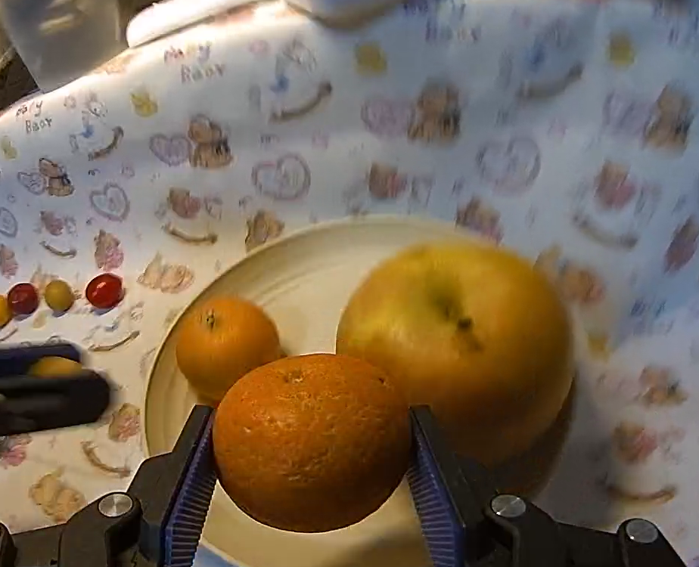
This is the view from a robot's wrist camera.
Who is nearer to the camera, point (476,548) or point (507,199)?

point (476,548)

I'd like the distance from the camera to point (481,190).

25.4cm

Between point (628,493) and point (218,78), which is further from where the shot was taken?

point (218,78)

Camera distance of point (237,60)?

21.8cm

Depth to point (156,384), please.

20.8cm

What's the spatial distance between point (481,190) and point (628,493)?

17.6cm

